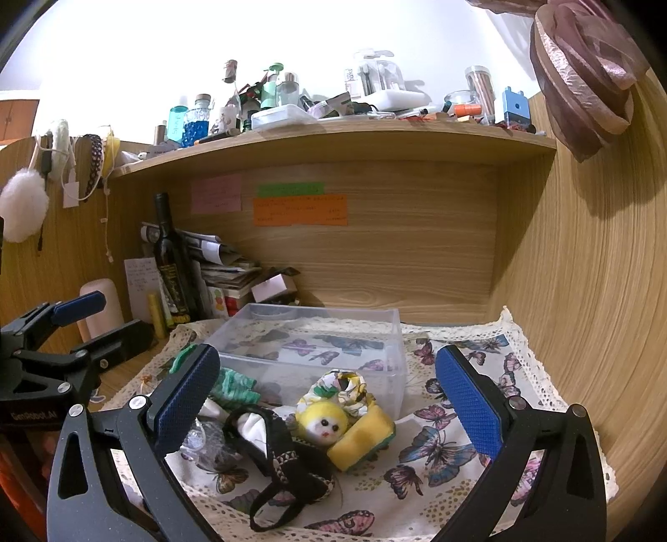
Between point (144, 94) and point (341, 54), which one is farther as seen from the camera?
point (144, 94)

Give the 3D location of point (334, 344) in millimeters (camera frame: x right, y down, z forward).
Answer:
(13, 118, 441)

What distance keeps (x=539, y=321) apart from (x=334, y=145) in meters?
0.403

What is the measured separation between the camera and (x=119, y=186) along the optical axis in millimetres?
390

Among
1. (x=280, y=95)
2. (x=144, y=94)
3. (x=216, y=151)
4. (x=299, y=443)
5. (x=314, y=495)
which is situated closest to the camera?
(x=314, y=495)

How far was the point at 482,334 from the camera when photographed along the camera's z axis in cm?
40.6

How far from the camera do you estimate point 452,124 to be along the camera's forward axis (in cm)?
24.0

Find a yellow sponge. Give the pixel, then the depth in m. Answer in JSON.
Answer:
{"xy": [362, 437], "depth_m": 0.197}

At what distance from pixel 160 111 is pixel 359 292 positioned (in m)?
0.768

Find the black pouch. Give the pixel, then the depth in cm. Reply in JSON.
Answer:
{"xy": [288, 454], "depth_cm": 16.2}

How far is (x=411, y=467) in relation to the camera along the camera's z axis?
18.4cm

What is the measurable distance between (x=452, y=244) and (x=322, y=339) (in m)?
0.320

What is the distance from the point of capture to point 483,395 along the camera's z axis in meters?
0.067

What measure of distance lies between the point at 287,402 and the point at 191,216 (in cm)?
51.2

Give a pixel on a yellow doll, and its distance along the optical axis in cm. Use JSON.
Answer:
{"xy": [323, 421], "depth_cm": 21.8}

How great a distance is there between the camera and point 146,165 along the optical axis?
1.083 feet

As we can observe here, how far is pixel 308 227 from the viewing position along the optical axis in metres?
0.533

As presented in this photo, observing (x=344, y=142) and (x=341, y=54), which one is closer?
(x=344, y=142)

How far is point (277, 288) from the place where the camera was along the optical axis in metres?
0.500

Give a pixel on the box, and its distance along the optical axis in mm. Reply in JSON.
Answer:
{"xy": [316, 346], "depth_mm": 438}

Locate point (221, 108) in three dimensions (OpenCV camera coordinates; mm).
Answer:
(-164, -263, 316)
